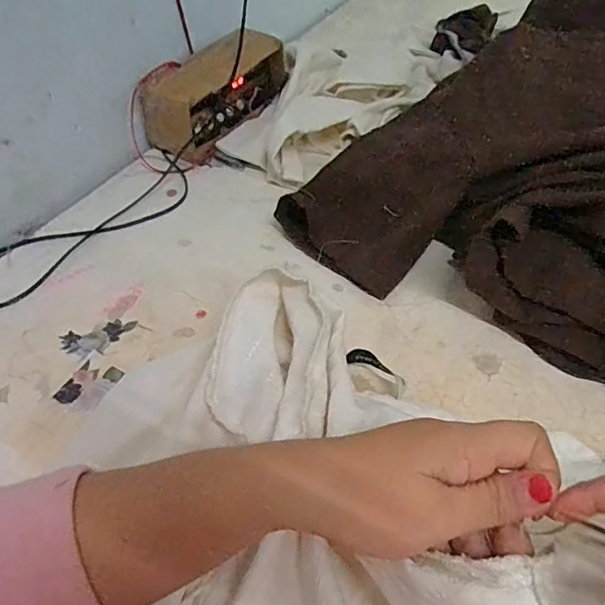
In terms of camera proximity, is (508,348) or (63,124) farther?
(63,124)

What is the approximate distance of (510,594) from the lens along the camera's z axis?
218 mm

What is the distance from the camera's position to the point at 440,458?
0.214 metres

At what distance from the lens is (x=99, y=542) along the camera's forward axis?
23.5 cm

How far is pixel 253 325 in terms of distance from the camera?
13.89 inches

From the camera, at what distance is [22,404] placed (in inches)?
15.68

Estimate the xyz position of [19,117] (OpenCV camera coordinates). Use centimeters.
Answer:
(-26.0, -17.0, 47.3)

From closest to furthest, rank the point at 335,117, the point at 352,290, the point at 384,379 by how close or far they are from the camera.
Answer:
the point at 384,379
the point at 352,290
the point at 335,117

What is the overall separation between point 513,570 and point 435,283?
0.926ft

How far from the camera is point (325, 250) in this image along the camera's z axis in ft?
1.588

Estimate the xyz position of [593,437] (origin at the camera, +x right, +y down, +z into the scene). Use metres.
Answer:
(0.211, 0.098, 0.375)

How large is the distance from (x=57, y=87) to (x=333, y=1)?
1.761 ft

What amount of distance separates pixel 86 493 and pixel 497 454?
0.192m

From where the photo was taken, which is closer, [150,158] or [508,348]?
[508,348]

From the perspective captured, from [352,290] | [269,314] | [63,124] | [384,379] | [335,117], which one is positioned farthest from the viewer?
[335,117]

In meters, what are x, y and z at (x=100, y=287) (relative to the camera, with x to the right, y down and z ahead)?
(-0.184, -0.014, 0.470)

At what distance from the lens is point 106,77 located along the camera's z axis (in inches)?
20.79

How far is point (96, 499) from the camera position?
0.807 ft

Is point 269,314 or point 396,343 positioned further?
point 396,343

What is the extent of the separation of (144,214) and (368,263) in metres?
0.241

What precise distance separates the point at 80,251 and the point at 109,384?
15.9 cm

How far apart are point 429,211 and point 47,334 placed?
0.347m

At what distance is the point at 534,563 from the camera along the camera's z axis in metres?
0.219
